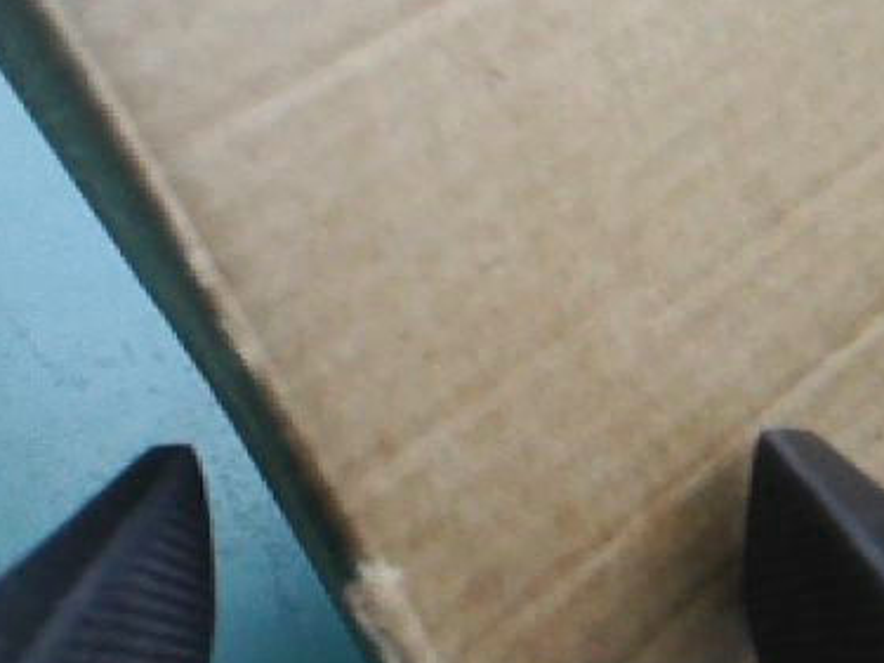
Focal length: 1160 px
Operator: Measure the gap from the fingertips to the box at column 538, row 86. I need it in m.
Robot: ~0.045 meters.
